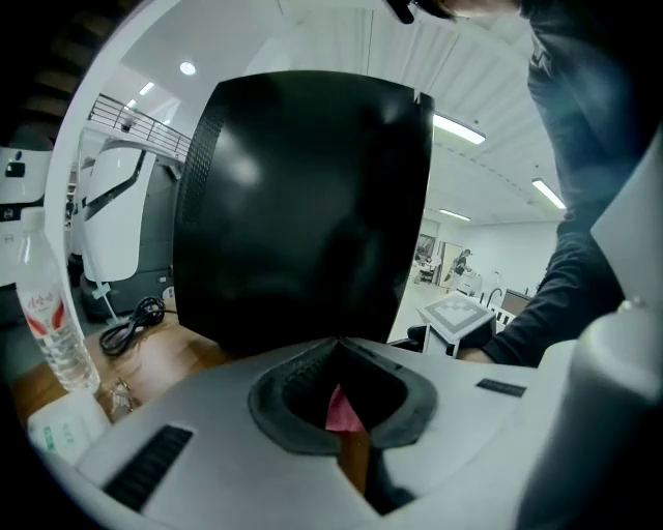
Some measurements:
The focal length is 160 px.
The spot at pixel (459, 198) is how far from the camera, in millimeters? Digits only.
3675
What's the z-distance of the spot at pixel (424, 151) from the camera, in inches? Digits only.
6.8
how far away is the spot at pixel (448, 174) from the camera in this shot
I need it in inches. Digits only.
111.4
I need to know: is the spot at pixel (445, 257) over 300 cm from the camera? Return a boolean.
True
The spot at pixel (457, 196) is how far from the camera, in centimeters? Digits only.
363.2
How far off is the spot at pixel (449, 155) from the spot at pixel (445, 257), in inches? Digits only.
180.1
